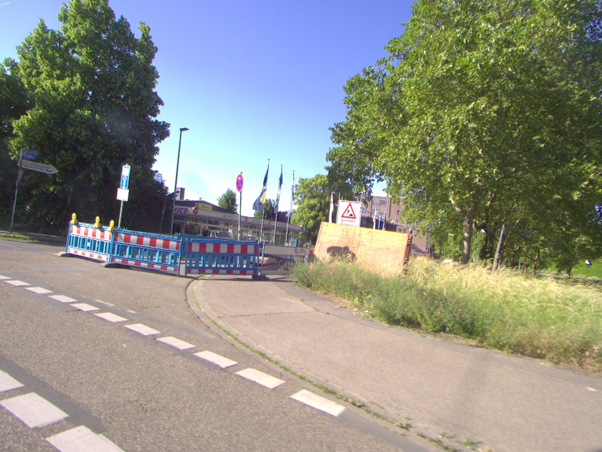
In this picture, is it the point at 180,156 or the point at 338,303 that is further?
the point at 180,156

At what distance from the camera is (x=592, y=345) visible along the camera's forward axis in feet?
18.5

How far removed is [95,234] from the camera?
11077 mm

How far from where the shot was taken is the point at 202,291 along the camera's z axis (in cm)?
853

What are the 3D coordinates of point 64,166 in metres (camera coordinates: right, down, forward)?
(-11.91, -2.89, 18.20)

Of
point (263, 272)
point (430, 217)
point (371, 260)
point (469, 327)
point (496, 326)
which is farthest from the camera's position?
point (430, 217)

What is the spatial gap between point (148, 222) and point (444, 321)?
19.1m

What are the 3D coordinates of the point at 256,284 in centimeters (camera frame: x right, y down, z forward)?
(-120, 154, 1003)

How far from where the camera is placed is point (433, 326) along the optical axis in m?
6.61

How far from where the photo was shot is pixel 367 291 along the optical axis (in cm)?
852

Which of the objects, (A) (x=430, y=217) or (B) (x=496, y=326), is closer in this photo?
(B) (x=496, y=326)

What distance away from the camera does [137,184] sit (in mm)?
21117

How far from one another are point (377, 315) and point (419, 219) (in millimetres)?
36273

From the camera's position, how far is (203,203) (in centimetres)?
4460

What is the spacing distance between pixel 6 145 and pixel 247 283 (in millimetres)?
18984

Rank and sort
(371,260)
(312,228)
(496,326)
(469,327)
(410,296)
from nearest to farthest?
(496,326) < (469,327) < (410,296) < (371,260) < (312,228)

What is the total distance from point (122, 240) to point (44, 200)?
1163cm

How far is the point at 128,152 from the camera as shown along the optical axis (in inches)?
802

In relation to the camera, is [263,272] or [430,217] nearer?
[263,272]

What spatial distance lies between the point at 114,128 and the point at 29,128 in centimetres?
457

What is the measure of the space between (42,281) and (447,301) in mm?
7930

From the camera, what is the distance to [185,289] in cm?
847

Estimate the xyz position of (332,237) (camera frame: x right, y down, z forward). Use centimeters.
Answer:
(107, 39, 1297)
